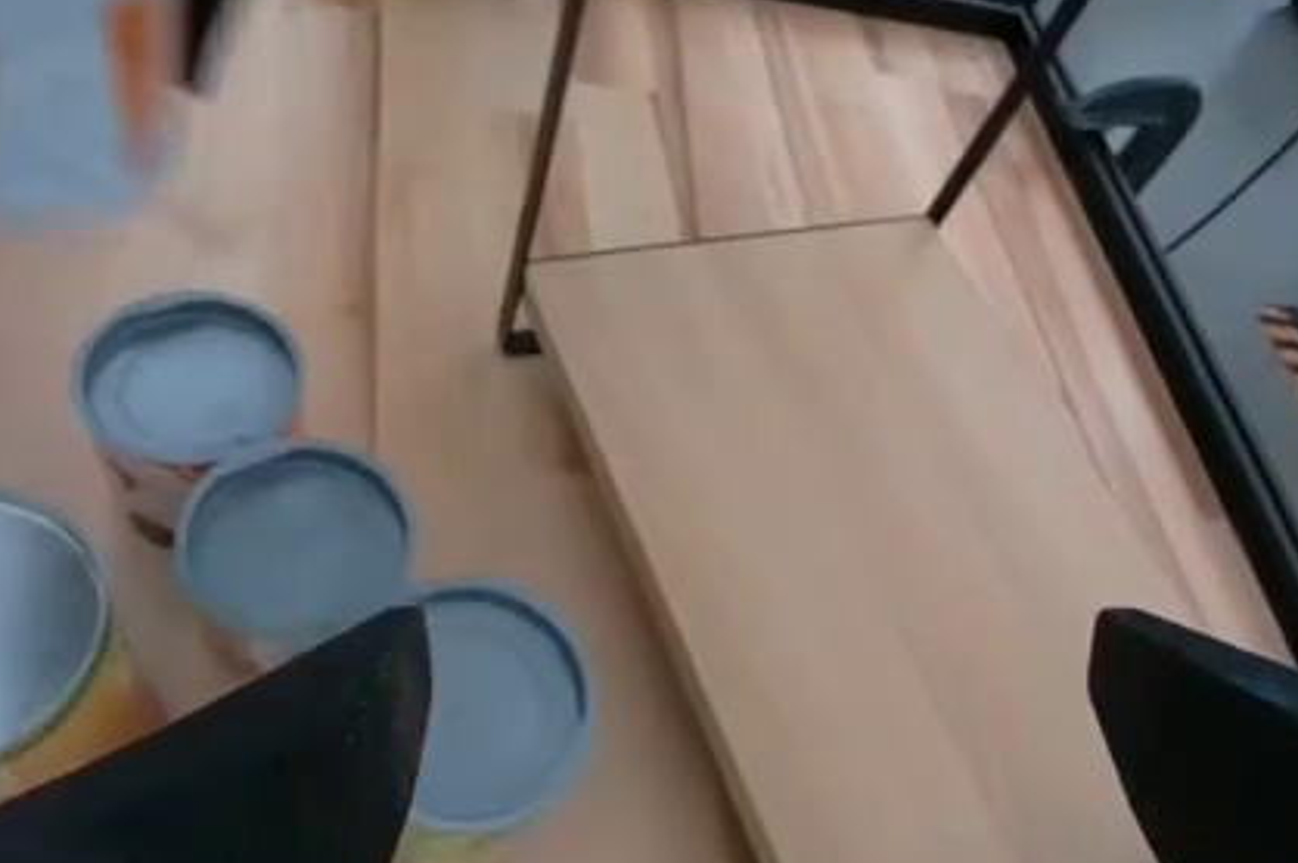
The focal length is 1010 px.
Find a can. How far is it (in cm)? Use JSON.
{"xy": [187, 367], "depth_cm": 30.9}
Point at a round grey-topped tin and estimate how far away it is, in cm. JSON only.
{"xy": [293, 557], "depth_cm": 28.7}
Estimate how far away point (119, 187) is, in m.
0.175
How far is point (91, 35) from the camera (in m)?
0.155
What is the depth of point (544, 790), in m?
0.242
